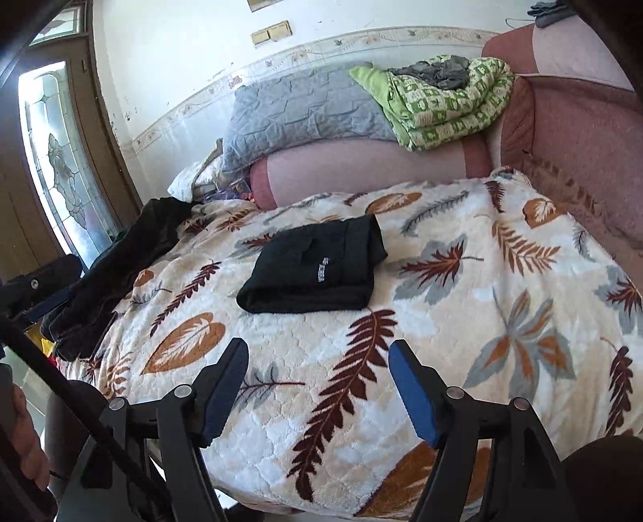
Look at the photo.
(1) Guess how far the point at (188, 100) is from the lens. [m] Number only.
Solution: 0.852
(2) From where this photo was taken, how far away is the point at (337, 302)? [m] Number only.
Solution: 0.318
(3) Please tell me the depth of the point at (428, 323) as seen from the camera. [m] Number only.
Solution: 0.264
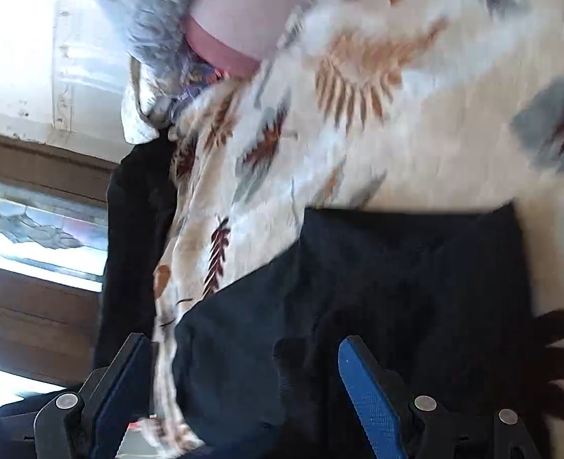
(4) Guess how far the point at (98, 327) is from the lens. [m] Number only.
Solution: 0.611
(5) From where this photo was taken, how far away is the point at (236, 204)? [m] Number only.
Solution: 0.419
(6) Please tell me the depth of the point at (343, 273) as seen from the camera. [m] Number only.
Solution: 0.209
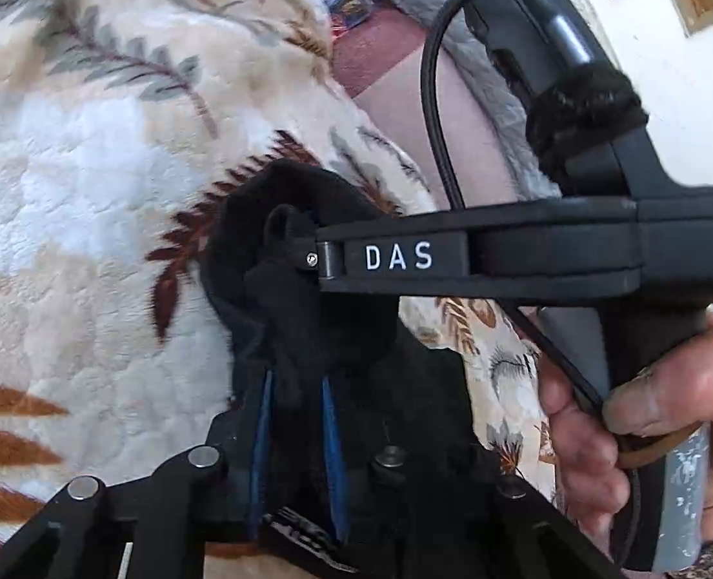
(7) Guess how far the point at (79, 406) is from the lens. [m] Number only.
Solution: 0.107
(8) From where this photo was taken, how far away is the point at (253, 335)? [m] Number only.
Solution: 0.153
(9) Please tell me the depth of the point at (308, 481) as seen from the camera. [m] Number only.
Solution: 0.161
